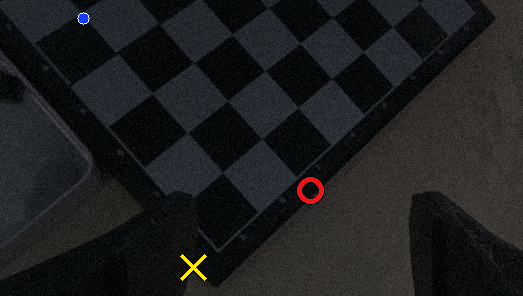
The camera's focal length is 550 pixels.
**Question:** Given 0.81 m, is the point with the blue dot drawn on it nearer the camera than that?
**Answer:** Yes

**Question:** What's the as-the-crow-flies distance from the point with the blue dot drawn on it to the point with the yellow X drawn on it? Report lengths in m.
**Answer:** About 0.161 m apart.

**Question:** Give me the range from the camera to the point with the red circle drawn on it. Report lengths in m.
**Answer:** 0.342 m, roughly.

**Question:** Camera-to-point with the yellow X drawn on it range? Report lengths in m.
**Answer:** That's 0.336 m.

